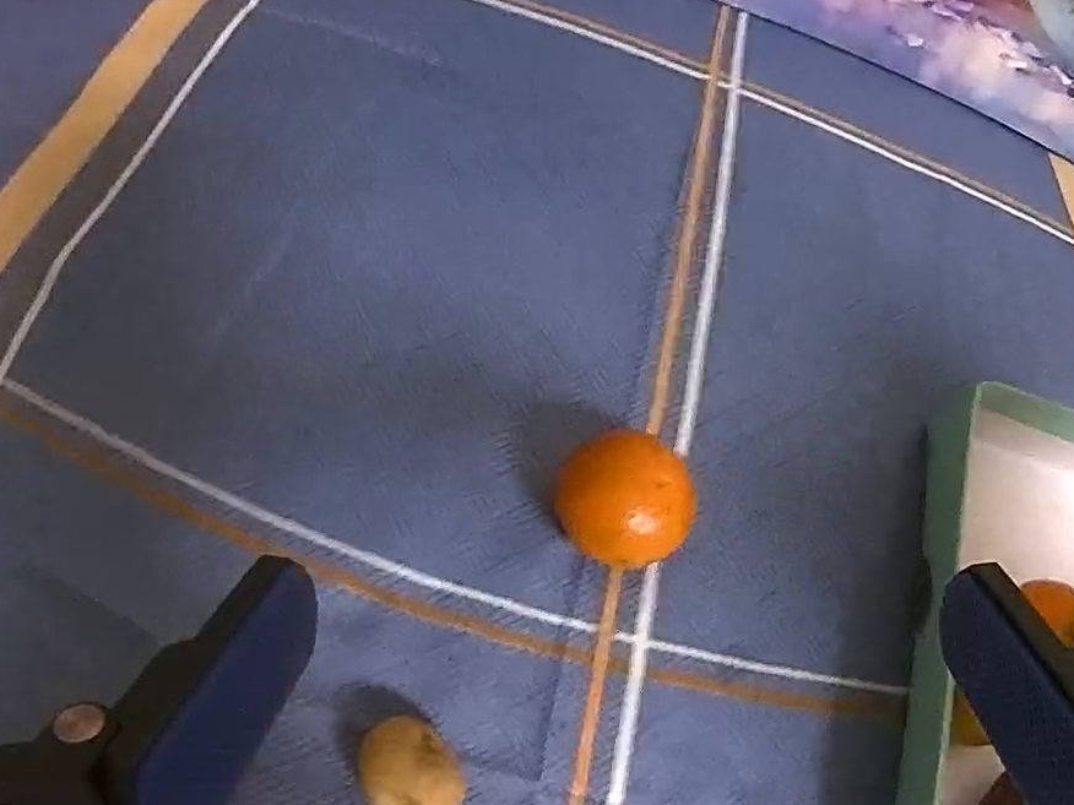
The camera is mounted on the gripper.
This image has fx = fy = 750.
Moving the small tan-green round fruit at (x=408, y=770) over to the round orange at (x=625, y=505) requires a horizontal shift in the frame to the right.
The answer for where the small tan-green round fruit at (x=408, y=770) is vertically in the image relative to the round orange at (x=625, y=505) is down.
